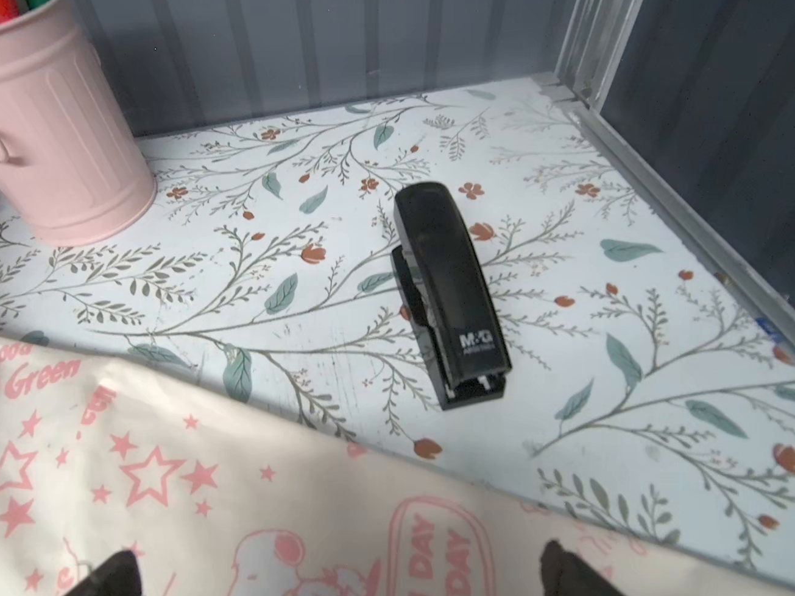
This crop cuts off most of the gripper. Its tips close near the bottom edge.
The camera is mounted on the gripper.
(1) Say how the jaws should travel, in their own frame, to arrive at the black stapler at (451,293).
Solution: Right by 4.2 cm, up by 2.5 cm and forward by 11.3 cm.
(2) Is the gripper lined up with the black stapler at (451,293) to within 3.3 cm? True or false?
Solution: False.
